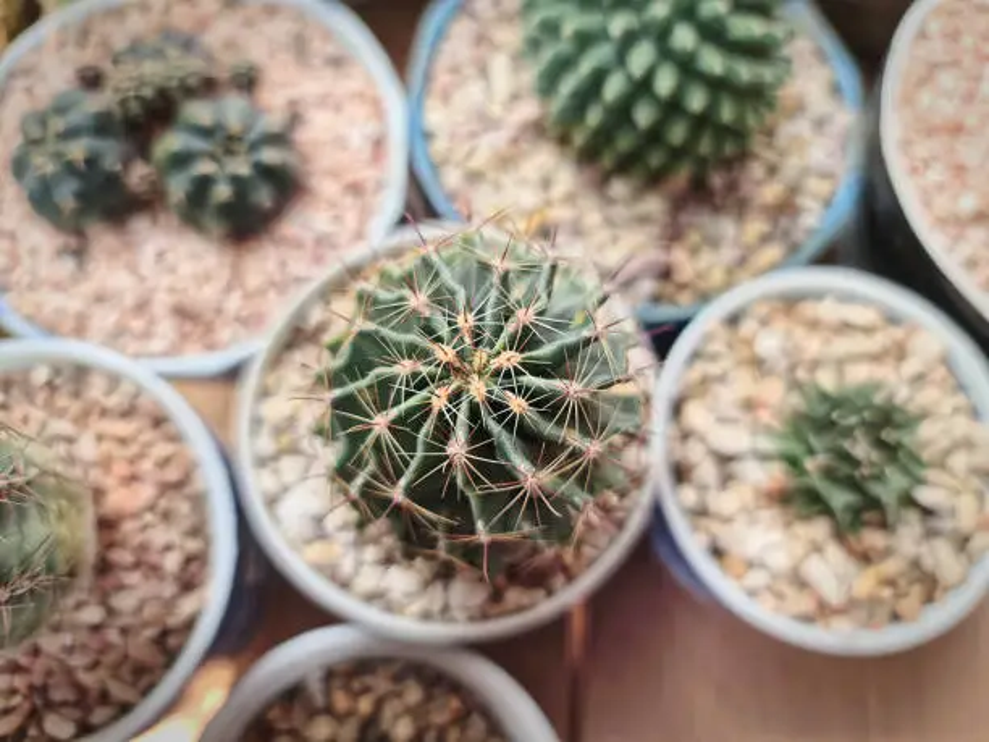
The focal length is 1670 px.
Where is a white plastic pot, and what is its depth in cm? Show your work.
Position in the image: (338, 592)
Opposite edges: (270, 333), (503, 637)
Apparent span = sqrt((503 - 270)**2 + (637 - 333)**2) = 383 px
Physical span ~ 7.7 cm
Depth = focal length * physical span / apparent span = 1670 * 7.7 / 383 = 33.6 cm
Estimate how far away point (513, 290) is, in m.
0.30
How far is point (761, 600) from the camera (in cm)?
34.0
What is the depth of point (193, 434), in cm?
34.7
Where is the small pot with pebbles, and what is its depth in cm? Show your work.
Position in the image: (448, 435)
Opposite edges: (290, 577), (606, 293)
Apparent span = sqrt((606 - 290)**2 + (577 - 293)**2) = 425 px
Physical span ~ 7.8 cm
Depth = focal length * physical span / apparent span = 1670 * 7.8 / 425 = 30.6 cm
